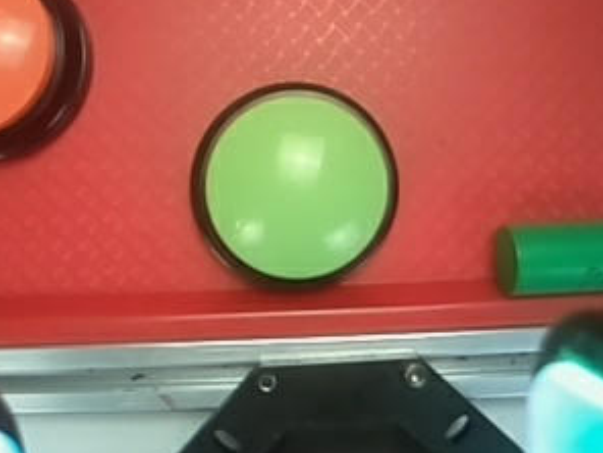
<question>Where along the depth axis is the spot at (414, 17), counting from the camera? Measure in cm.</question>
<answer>Approx. 28.5 cm</answer>
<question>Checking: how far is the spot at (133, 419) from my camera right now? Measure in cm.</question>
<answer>Approx. 28.4 cm</answer>
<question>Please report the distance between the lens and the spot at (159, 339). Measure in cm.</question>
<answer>Approx. 27.5 cm</answer>
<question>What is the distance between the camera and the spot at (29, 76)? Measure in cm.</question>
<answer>Approx. 24.9 cm</answer>
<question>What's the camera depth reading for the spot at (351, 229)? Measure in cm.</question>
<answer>Approx. 25.4 cm</answer>
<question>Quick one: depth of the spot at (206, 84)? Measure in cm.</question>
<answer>Approx. 28.3 cm</answer>
